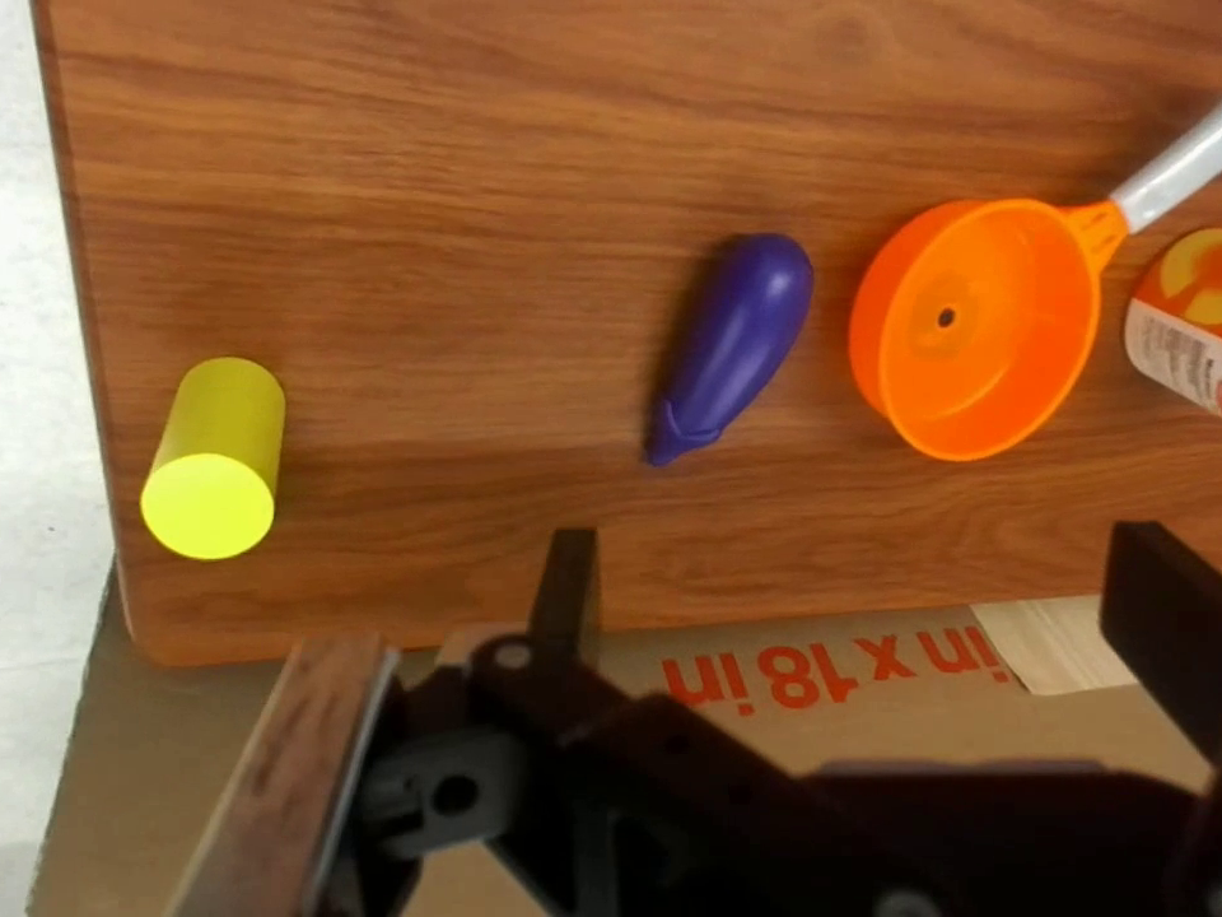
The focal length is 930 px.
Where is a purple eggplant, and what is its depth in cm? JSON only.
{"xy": [740, 339], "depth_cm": 28.1}
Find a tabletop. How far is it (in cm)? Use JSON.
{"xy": [409, 255], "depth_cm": 27.2}
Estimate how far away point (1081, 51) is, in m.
0.298
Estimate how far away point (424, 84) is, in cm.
25.1
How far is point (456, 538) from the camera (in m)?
0.321
